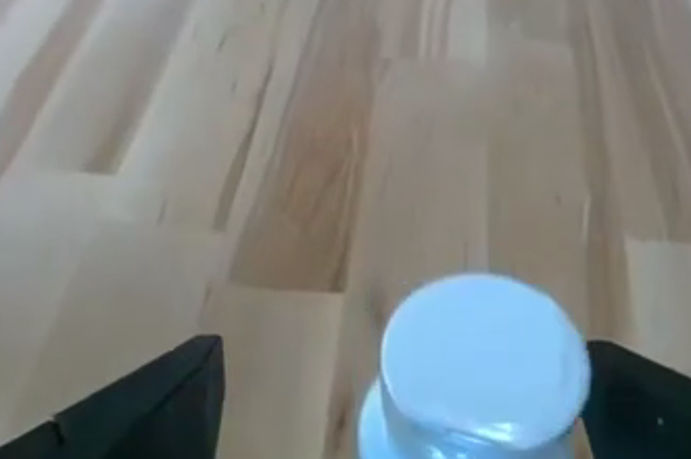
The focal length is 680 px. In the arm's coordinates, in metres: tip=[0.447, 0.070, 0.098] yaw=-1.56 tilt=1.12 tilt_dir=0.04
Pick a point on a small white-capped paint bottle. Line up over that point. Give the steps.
Small white-capped paint bottle: pixel (477, 395)
Going straight down, the gripper lands at: (406, 381)
Offset right in the image ≈ 0.008 m
Offset up in the image ≈ -0.016 m
Image right, in the arm's axes = (cos(yaw), sin(yaw)) = (cos(-1.56), sin(-1.56)) = (0.011, -1.000)
Image up, in the arm's axes = (-sin(yaw), cos(yaw)) = (1.000, 0.011)
Move = offset right × image right + offset up × image up = 0.008 × (0.011, -1.000) + (-0.016) × (1.000, 0.011) = (-0.016, -0.008) m
Target = tip + move = (0.447, 0.070) + (-0.016, -0.008) = (0.431, 0.062) m
Distance to move = √((-0.016)² + (-0.008)²) = 0.018 m
Lined up already (within 0.02 m)? 0.018 < 0.02, so yes
